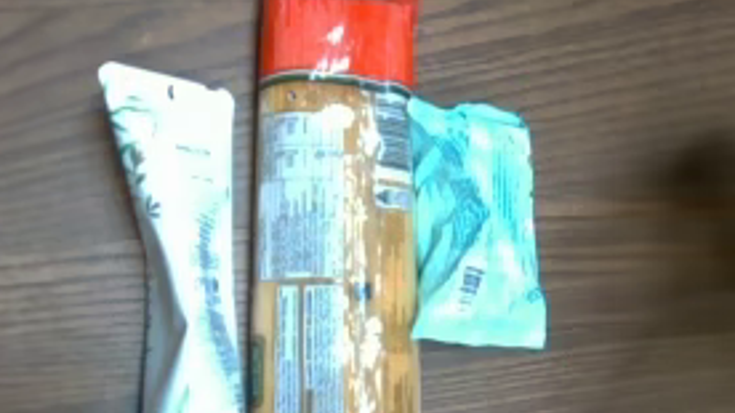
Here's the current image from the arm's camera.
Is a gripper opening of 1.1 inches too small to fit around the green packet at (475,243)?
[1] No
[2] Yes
2

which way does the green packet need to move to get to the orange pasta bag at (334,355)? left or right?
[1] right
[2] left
2

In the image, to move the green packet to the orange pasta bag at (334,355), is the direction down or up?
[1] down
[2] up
1

